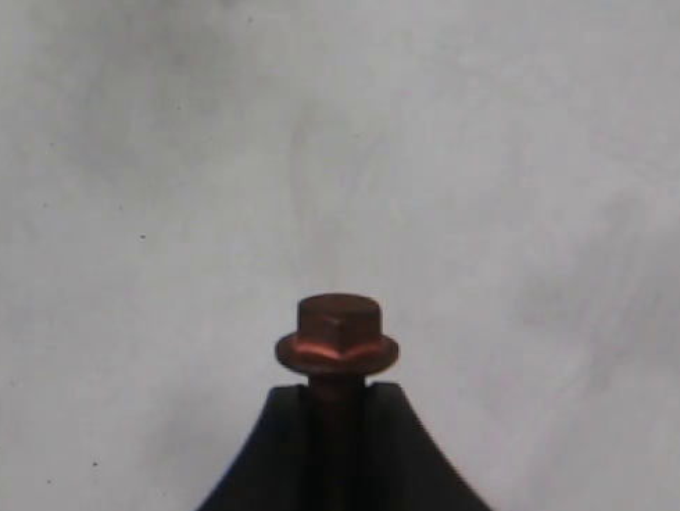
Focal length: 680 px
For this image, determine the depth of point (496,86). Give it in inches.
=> Around 12.3 inches.
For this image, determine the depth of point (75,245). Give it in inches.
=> Around 12.7 inches.
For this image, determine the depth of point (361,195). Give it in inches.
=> Around 12.4 inches.
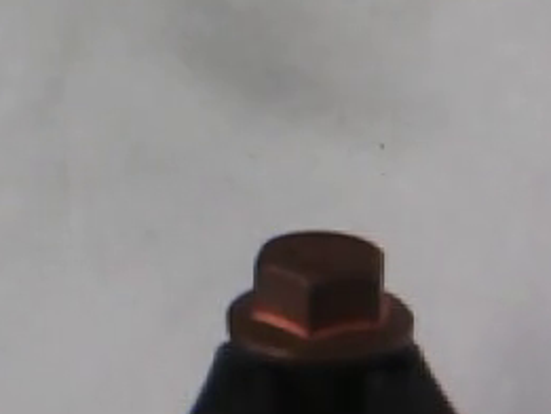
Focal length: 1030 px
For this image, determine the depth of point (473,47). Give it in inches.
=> Around 12.9 inches.
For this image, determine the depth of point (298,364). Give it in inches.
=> Around 4.1 inches.
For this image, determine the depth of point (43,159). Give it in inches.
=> Around 16.2 inches.
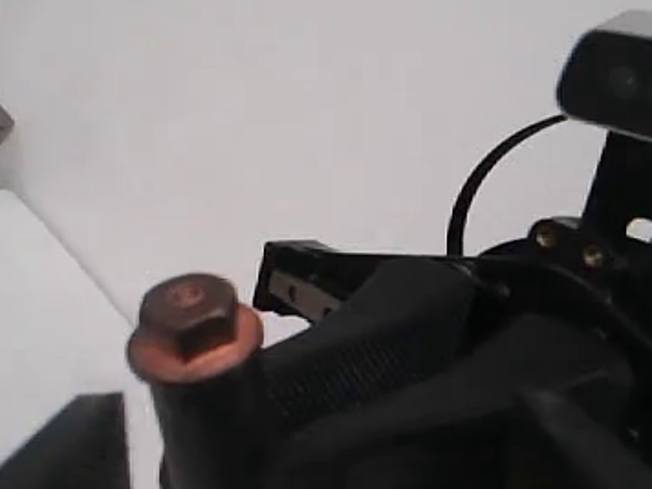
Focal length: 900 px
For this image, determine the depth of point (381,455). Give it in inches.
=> Around 5.8 inches.
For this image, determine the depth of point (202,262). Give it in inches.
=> Around 31.8 inches.
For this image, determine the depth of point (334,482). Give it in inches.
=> Around 5.7 inches.
